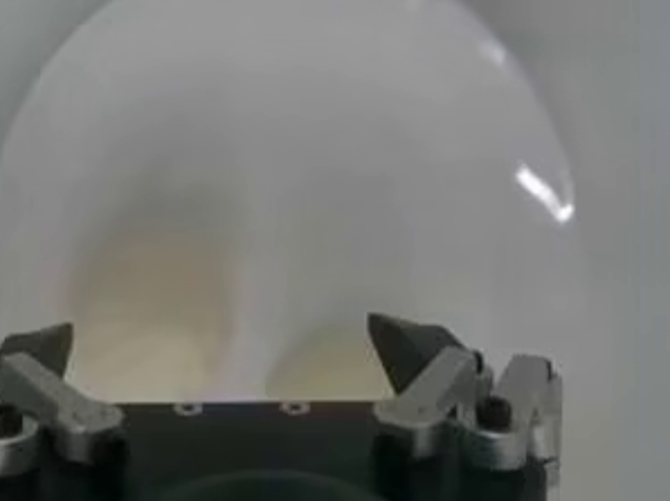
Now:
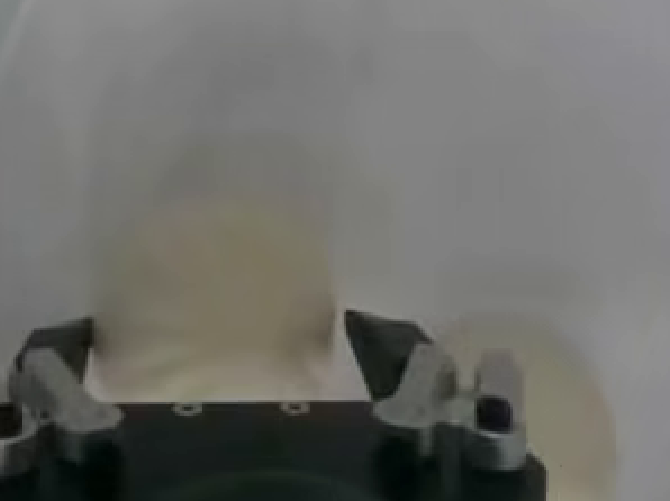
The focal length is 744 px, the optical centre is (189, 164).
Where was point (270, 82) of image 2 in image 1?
[196, 153]
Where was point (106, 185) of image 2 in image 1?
[80, 220]
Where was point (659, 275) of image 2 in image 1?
[467, 299]
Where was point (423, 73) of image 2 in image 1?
[303, 151]
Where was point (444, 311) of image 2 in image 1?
[312, 318]
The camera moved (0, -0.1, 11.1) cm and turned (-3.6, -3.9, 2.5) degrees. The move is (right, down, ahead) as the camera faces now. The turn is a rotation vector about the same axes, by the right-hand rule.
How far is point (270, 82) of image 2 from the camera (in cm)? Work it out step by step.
Same point in image 1: (196, 153)
Lens distortion: small
With the camera's turn undone = (196, 153) rotated by (3.6, 3.9, -2.5) degrees = (245, 105)
Shift in x = 245 − 270 = -25 px
Pixels from centre = 245 − 189 = 56 px
Depth = (focal length × move right − pixels from centre × move ahead) ÷ shift = (744 × 0 − 56 × 11.1) ÷ (-25) = (0 − 621.6) ÷ (-25) = -621.6 ÷ (-25) = 24.9 cm
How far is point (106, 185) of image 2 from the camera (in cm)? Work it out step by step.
Same point in image 1: (80, 220)
Lens distortion: small
With the camera's turn undone = (80, 220) rotated by (3.6, 3.9, -2.5) degrees = (133, 176)
Shift in x = 133 − 106 = 27 px
Pixels from centre = 133 − 189 = -56 px
Depth = (focal length × move right − pixels from centre × move ahead) ÷ shift = (744 × 0 − (-56) × 11.1) ÷ 27 = (0 − (-621.6)) ÷ 27 = 621.6 ÷ 27 = 23.0 cm
